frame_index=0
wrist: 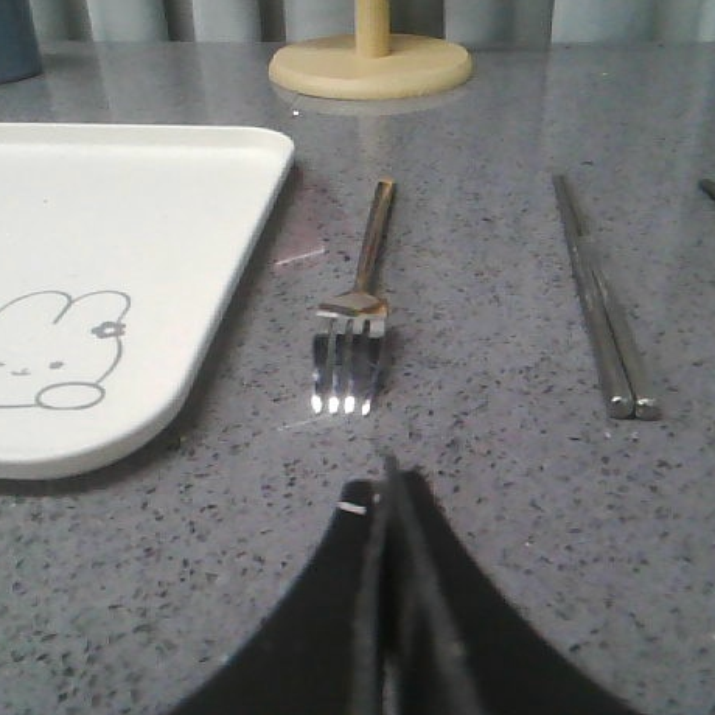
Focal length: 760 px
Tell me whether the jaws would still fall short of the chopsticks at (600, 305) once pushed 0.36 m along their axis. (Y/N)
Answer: N
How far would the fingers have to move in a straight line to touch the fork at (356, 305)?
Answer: 0.132 m
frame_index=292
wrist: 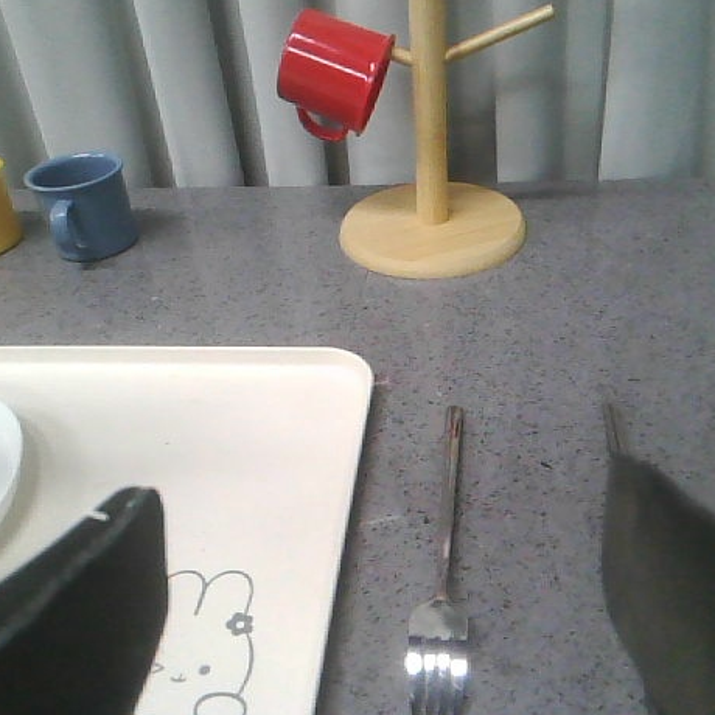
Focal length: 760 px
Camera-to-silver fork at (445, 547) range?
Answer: 0.357 m
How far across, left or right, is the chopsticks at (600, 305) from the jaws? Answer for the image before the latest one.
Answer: right: 0.077 m
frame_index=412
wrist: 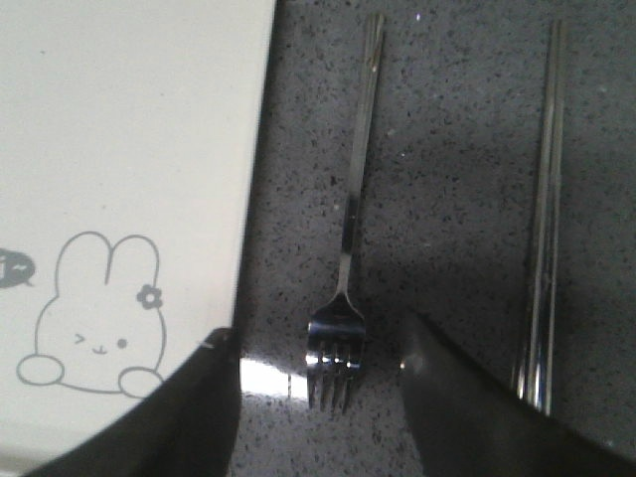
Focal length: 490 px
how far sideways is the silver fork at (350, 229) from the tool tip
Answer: right: 0.012 m
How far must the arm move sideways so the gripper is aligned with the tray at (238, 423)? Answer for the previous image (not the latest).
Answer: left: 0.083 m
